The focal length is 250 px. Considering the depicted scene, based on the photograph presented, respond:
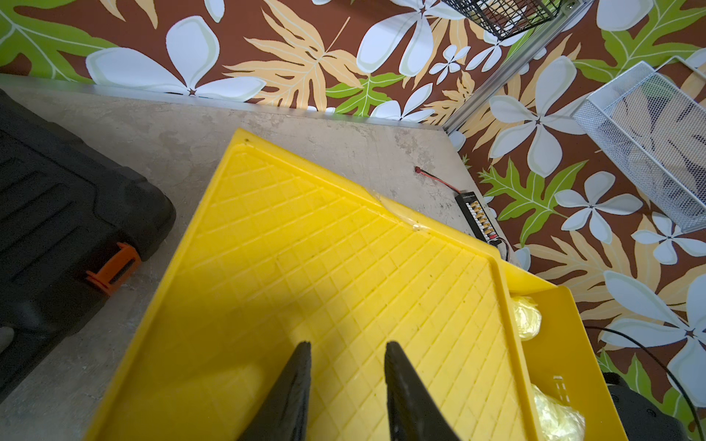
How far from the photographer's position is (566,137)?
604 mm

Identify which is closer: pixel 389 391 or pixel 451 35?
pixel 389 391

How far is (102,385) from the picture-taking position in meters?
0.214

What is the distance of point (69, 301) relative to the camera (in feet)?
0.599

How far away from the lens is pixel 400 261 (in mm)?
143

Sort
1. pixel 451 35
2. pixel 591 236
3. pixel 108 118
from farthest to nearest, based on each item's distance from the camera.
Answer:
pixel 591 236 > pixel 451 35 > pixel 108 118

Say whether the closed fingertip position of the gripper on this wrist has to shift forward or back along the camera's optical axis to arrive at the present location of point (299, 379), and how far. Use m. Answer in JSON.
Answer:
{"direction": "back", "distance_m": 0.020}

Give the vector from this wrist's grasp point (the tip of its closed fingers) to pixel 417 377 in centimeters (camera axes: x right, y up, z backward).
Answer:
(2.0, 0.5, 2.1)

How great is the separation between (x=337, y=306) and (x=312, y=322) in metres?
0.014

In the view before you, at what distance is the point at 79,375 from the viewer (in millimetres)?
210

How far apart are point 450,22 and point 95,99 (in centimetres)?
58.7

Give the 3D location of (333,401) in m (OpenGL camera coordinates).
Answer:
(-0.007, -0.066, -0.094)

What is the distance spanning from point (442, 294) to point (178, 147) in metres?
0.371

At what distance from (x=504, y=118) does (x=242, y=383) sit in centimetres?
84.7

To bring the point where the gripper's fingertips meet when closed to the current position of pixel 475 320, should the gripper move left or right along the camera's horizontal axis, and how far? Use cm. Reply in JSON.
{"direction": "right", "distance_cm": 7.6}

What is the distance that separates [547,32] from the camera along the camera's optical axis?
594mm

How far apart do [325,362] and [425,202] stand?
0.502 m

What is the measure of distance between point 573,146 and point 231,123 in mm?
757

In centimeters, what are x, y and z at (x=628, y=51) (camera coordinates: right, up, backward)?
(57.5, 32.0, -50.8)

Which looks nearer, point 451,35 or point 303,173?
point 303,173

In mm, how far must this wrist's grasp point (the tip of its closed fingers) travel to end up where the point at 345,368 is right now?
10

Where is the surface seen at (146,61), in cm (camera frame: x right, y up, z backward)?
(-28.4, 20.2, -34.2)

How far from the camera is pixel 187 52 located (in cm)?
35.1

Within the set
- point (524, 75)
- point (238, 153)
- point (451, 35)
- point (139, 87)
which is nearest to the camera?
point (238, 153)

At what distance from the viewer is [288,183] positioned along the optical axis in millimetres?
129

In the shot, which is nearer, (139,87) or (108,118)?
(108,118)

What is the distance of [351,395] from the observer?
0.098m
